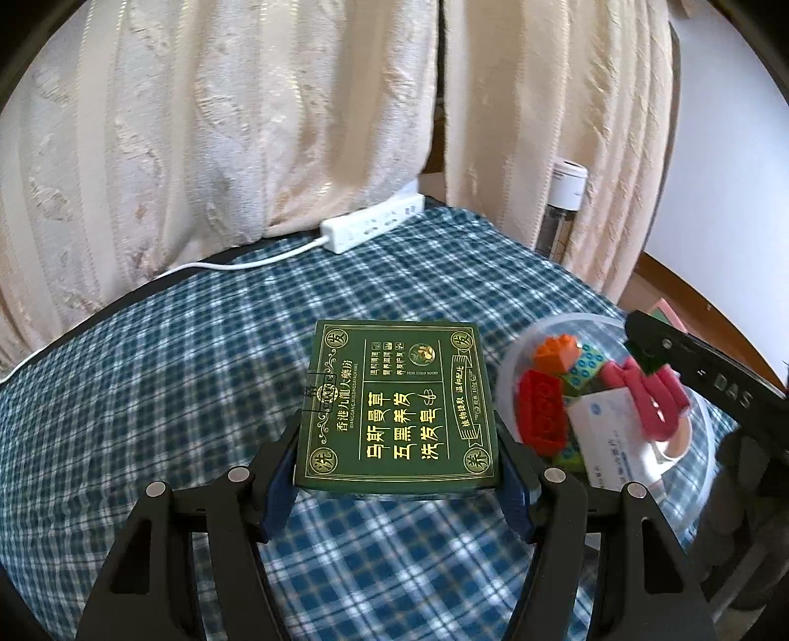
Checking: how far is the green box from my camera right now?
9.8 cm.
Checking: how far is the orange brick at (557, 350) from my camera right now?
22.7 cm.
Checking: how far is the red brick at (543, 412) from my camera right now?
19.5 cm.
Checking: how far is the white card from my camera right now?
16.4 cm.
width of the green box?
6.3 cm.
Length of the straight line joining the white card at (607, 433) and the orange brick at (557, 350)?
8.4 cm.
